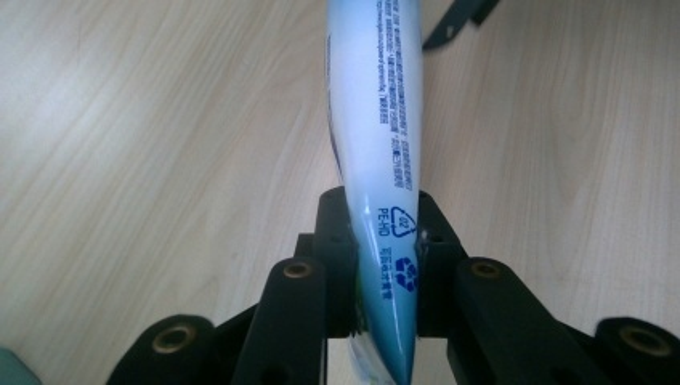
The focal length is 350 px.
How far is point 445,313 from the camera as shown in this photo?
0.262 ft

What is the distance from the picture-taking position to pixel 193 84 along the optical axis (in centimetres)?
23.1

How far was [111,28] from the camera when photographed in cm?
25.2

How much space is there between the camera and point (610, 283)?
17.5cm

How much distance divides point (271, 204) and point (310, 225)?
0.026 m

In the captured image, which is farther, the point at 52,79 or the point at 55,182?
the point at 52,79

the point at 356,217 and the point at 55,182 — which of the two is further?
the point at 55,182

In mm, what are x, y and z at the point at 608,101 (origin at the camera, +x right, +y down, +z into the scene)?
(167, -56, 213)

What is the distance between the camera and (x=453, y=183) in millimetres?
199

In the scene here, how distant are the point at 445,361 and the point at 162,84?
0.238 m

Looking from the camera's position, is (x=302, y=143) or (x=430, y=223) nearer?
(x=430, y=223)

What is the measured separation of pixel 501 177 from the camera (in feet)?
0.651

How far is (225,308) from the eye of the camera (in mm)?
179

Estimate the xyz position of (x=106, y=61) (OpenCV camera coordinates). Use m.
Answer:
(-0.163, -0.091, 0.241)

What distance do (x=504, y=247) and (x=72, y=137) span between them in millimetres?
269

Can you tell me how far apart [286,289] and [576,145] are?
0.683 ft

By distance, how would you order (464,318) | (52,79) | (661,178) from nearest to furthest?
1. (464,318)
2. (661,178)
3. (52,79)

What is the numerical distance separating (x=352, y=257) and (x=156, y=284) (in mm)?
148

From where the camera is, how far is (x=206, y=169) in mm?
208

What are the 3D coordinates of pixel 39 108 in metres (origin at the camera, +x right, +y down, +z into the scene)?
(-0.199, -0.056, 0.229)

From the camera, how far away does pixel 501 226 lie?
0.617ft

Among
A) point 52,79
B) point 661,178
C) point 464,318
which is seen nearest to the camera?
point 464,318
